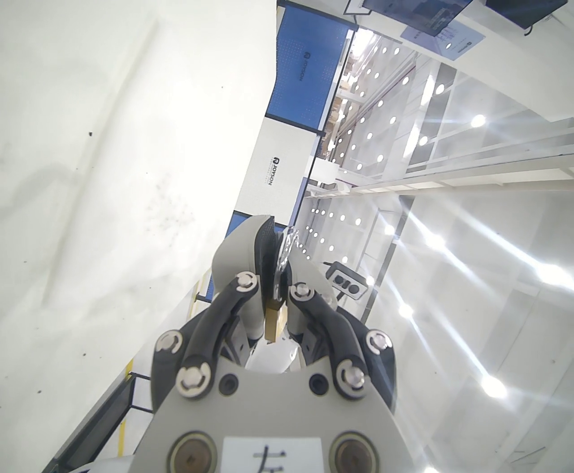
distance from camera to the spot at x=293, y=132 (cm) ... 272.9
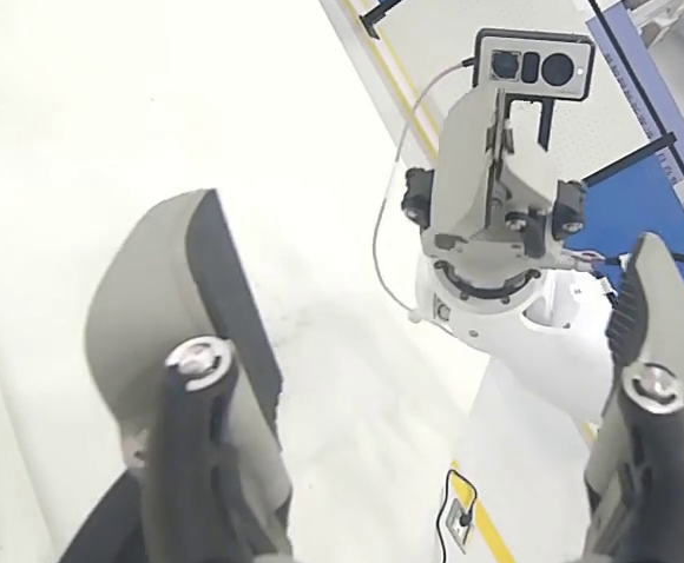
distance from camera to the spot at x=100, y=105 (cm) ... 35.2
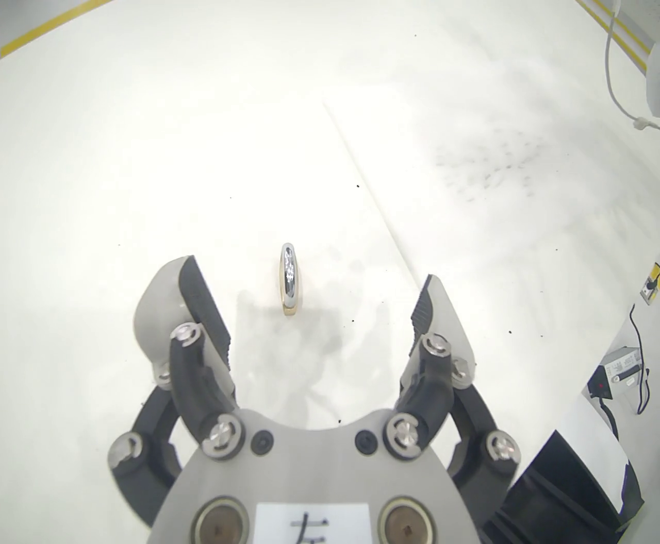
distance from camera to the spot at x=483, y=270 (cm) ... 21.1
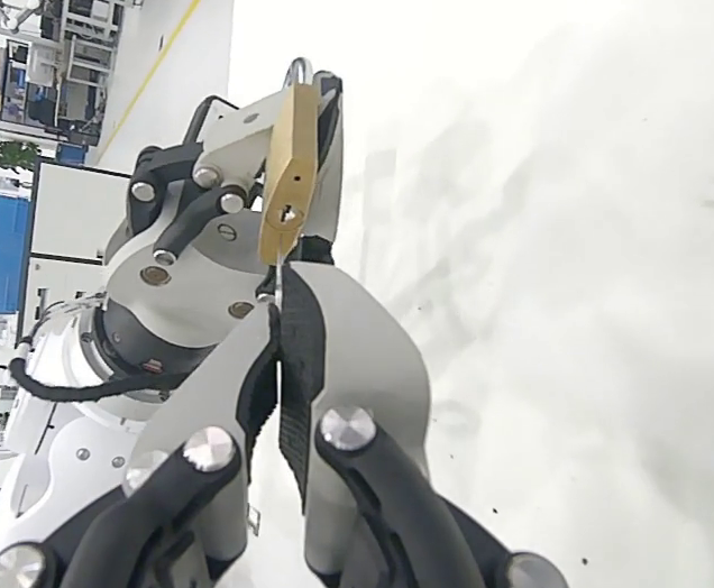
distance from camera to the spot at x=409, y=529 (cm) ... 7.5
